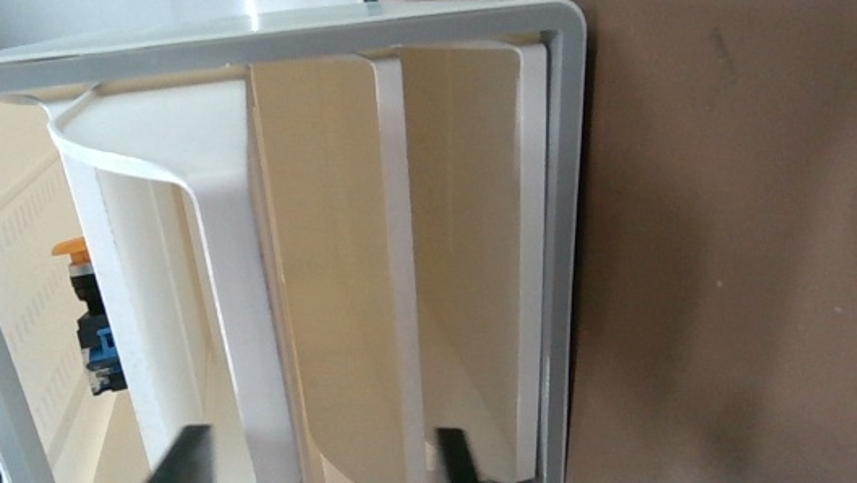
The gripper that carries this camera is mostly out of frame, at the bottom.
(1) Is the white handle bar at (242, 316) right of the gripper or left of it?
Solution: Should be left.
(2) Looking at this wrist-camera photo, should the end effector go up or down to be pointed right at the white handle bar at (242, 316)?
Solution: Head up to aim at the white handle bar at (242, 316).
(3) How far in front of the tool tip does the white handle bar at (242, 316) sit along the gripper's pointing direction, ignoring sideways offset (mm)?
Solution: I'd say 23 mm.
